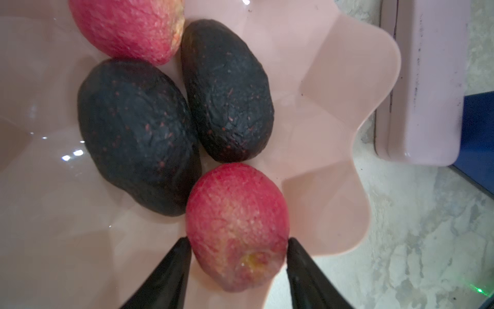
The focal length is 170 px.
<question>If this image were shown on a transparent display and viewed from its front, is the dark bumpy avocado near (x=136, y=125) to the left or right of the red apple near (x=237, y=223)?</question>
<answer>left</answer>
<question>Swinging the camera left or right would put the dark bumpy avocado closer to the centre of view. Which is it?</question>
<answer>left</answer>
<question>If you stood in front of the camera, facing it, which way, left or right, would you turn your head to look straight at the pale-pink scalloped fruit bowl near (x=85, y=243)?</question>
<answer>right</answer>
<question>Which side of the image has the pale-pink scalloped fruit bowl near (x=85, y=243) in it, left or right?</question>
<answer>left</answer>
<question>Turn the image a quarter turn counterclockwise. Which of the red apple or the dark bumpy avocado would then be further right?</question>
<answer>the red apple</answer>
